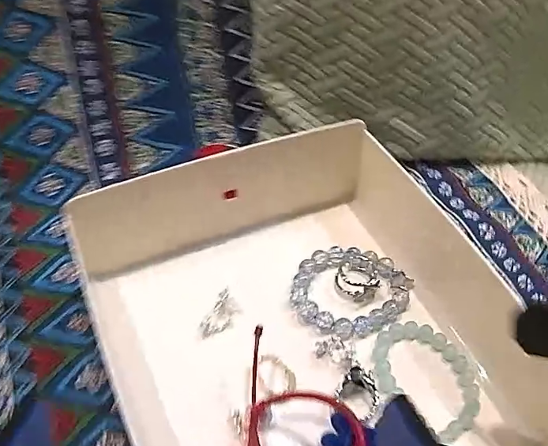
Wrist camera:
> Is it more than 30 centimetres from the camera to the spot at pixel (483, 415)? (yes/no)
no
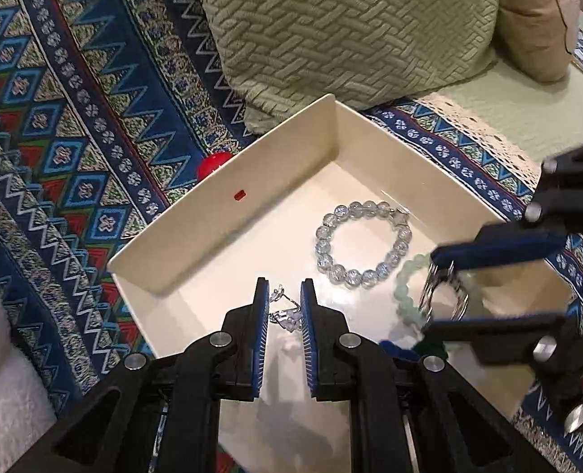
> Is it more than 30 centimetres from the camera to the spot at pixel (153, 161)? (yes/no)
no
